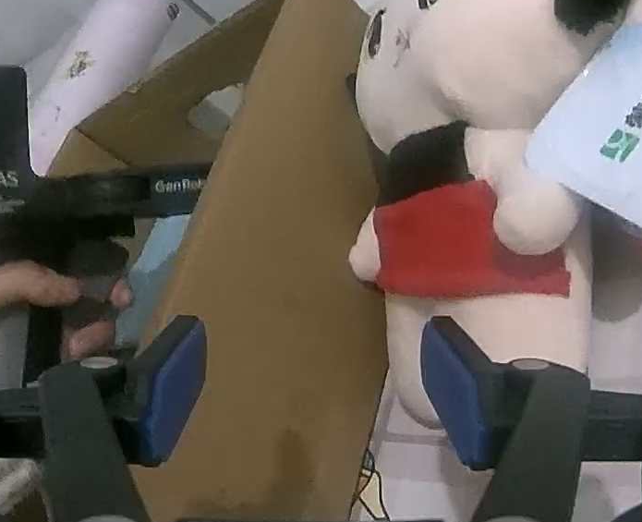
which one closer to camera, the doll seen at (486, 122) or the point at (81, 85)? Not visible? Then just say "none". doll seen at (486, 122)
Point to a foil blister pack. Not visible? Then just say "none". none
